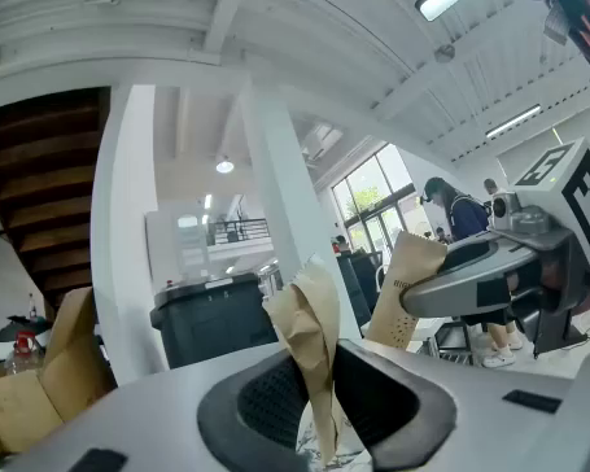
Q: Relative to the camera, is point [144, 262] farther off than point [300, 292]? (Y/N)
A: Y
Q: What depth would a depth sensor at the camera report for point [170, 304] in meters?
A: 0.773
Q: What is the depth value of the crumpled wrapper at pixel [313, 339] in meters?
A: 0.085
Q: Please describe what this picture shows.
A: A gripper's dark-padded jaws hold a piece of crumpled brown paper, while a second gripper to the right holds another brown paper item and a person in a cap stands in the background.
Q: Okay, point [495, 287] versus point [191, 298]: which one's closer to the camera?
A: point [495, 287]
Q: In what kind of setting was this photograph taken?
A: A spacious, white-walled indoor area.
